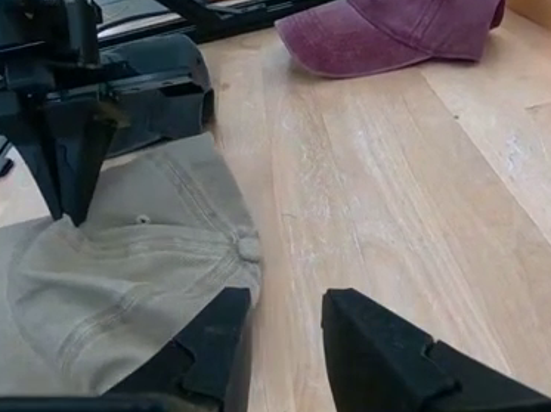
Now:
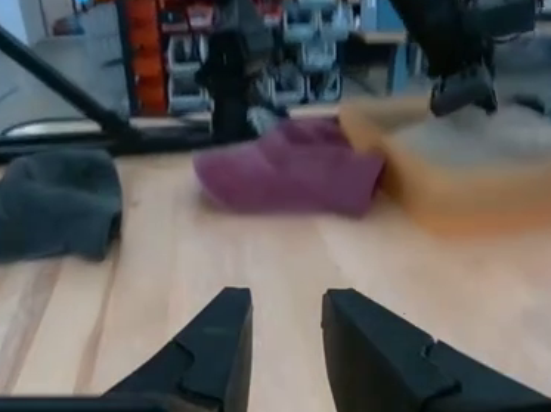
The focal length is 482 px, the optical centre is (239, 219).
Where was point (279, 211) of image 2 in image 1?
[380, 70]
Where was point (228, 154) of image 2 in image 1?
[315, 17]
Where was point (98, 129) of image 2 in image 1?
[177, 17]
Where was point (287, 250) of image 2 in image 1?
[393, 108]
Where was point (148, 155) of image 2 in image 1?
[231, 37]
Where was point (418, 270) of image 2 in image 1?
out of view
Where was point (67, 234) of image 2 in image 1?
[162, 121]
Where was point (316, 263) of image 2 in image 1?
[429, 117]
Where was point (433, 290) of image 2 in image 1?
out of view
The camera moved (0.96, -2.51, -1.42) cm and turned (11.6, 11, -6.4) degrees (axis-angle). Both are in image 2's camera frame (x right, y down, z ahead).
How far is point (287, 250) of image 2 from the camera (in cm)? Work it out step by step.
Same point in image 1: (393, 108)
Lens distortion: small
Corrected for the turn = (393, 108) rotated by (-11.6, -11, 6.4) degrees = (299, 222)
Parallax in y = 222 - 250 = -28 px
Pixels from centre = 222 - 219 = 3 px
Depth = (focal length * move down - pixels from centre * move ahead) / parallax = (482 * (-2.51) - 3 * (-1.42)) / (-28) = (-1209.82 - (-4.26)) / (-28) = -1205.56 / (-28) = 43.1 cm
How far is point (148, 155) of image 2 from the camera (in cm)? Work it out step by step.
Same point in image 1: (231, 37)
Lens distortion: small
Corrected for the turn = (231, 37) rotated by (-11.6, -11, 6.4) degrees = (154, 135)
Parallax in y = 135 - 155 = -20 px
Pixels from centre = 135 - 219 = -84 px
Depth = (focal length * move down - pixels from centre * move ahead) / parallax = (482 * (-2.51) - (-84) * (-1.42)) / (-20) = (-1209.82 - 119.28) / (-20) = -1329.1 / (-20) = 66.5 cm
